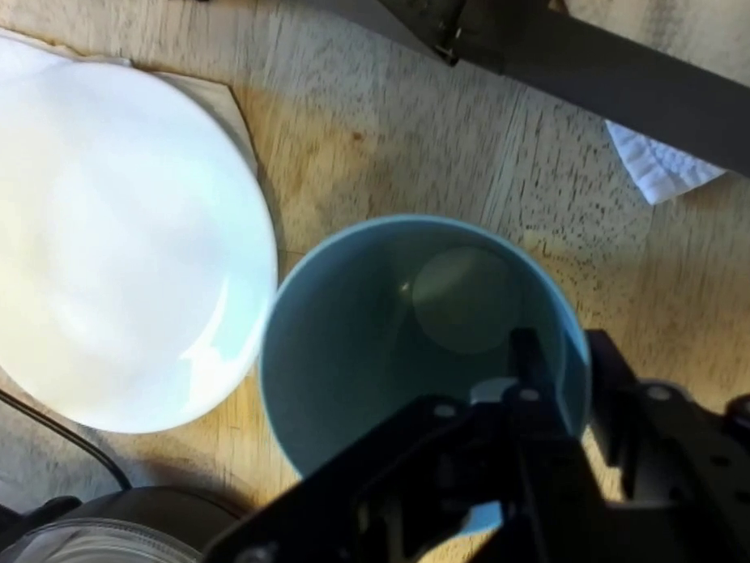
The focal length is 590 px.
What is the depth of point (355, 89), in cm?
27.7
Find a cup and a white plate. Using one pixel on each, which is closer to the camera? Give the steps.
Cup: at (403, 300), depth ≈ 26.5 cm
White plate: at (112, 241), depth ≈ 30.2 cm
Depths: 26.5 < 30.2
Closer to the camera: cup
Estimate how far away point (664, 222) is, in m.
0.269
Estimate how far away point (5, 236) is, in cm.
30.9
